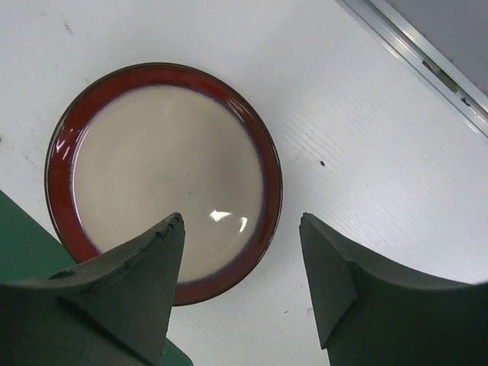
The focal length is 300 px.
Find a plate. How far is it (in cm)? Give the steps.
Pixel: (158, 140)
Opposite edges: (56, 130), (275, 226)
Apparent size = √((275 − 56)² + (226 − 130)²) = 239 px
True size ≈ 20.0 cm
Depth = focal length × true size / apparent size = 300 × 20.0 / 239 = 25.1 cm
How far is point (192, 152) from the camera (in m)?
0.252
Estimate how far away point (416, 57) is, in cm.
23.8
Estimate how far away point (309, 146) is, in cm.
25.1
